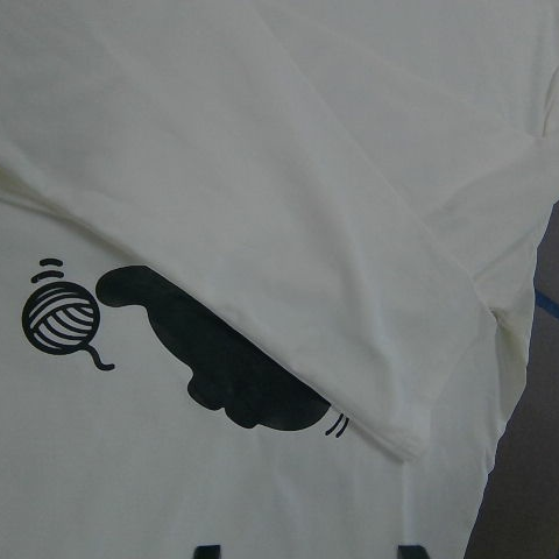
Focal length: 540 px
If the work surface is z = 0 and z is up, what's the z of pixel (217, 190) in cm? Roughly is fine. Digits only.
0
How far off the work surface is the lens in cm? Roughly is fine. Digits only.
24
